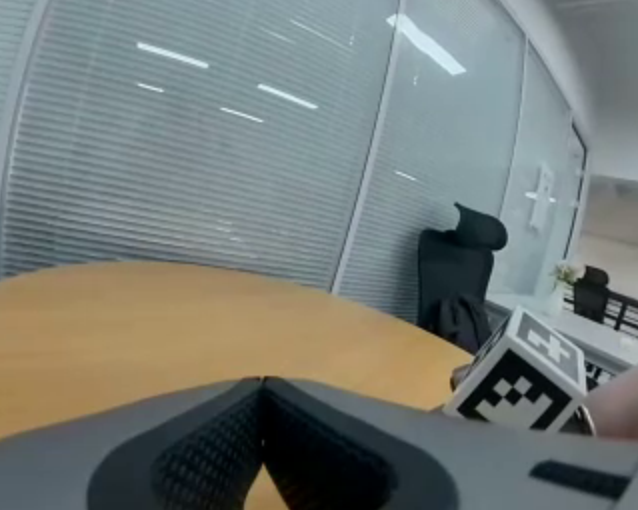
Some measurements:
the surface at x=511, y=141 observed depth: 1590 mm
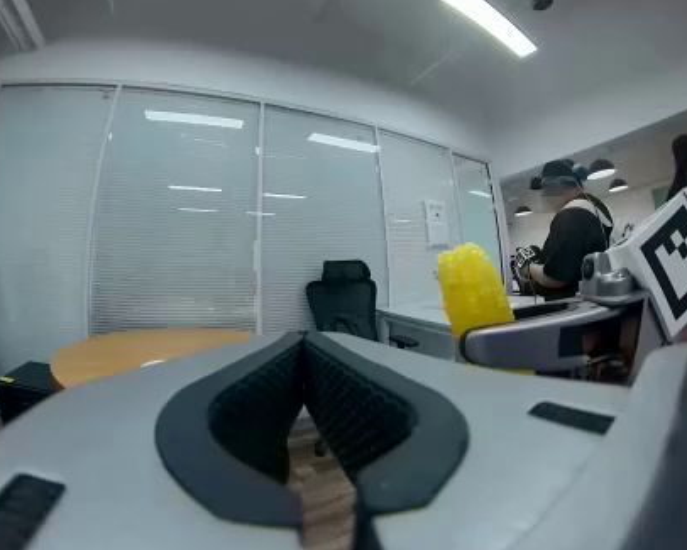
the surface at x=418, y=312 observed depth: 1910 mm
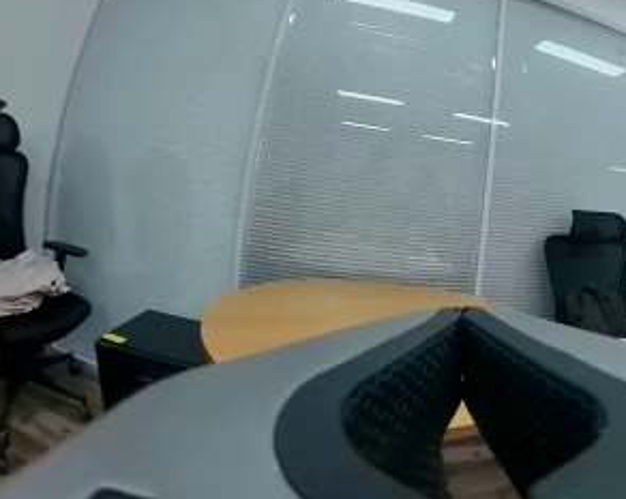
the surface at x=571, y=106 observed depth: 1203 mm
